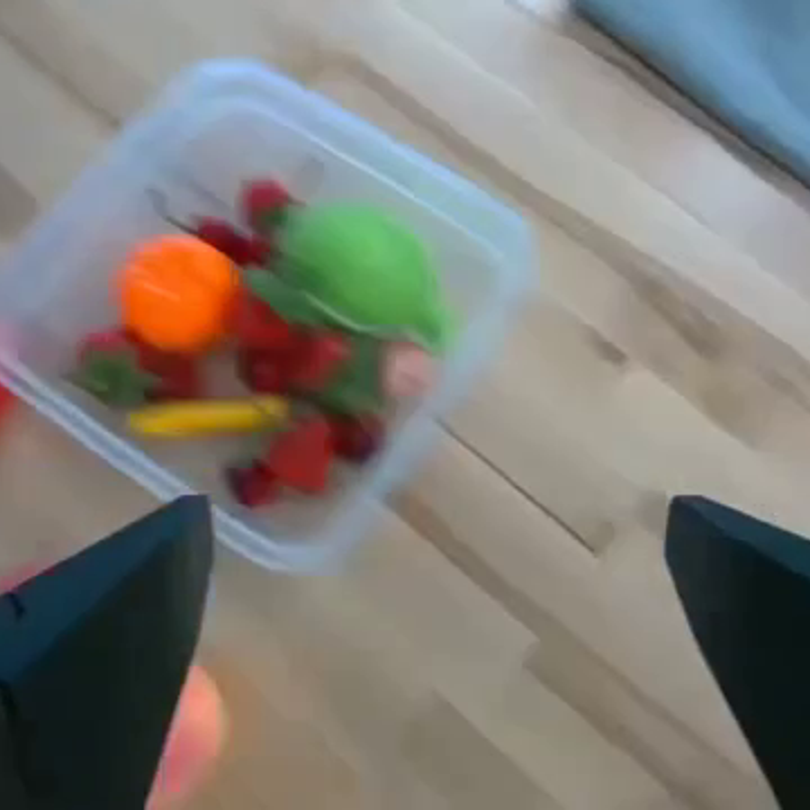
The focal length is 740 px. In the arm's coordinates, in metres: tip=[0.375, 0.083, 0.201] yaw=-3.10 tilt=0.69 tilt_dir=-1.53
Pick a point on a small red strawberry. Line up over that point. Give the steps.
Small red strawberry: pixel (253, 484)
Spot straight below the gripper: (416, 609)
Gap right in the image ≈ -0.067 m
Gap up in the image ≈ 0.048 m
Image right, in the arm's axes = (cos(yaw), sin(yaw)) = (cos(-3.10), sin(-3.10)) = (-0.999, -0.042)
Image up, in the arm's axes = (-sin(yaw), cos(yaw)) = (0.042, -0.999)
Move = gap right · image right + gap up · image up = -0.067 · (-0.999, -0.042) + 0.048 · (0.042, -0.999) = (0.069, -0.045) m
Target = tip + move = (0.375, 0.083) + (0.069, -0.045) = (0.444, 0.038) m
Distance to move = √(0.069² + (-0.045)²) = 0.082 m
Already lined up (within 0.02 m)? 0.082 ≥ 0.02, so no
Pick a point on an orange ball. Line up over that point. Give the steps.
Orange ball: pixel (178, 280)
Spot straight below the gripper: (416, 609)
Gap right in the image ≈ -0.101 m
Gap up in the image ≈ 0.131 m
Image right, in the arm's axes = (cos(yaw), sin(yaw)) = (cos(-3.10), sin(-3.10)) = (-0.999, -0.042)
Image up, in the arm's axes = (-sin(yaw), cos(yaw)) = (0.042, -0.999)
Move = gap right · image right + gap up · image up = -0.101 · (-0.999, -0.042) + 0.131 · (0.042, -0.999) = (0.106, -0.127) m
Target = tip + move = (0.375, 0.083) + (0.106, -0.127) = (0.481, -0.044) m
Distance to move = √(0.106² + (-0.127)²) = 0.165 m
Already lined up (within 0.02 m)? 0.165 ≥ 0.02, so no
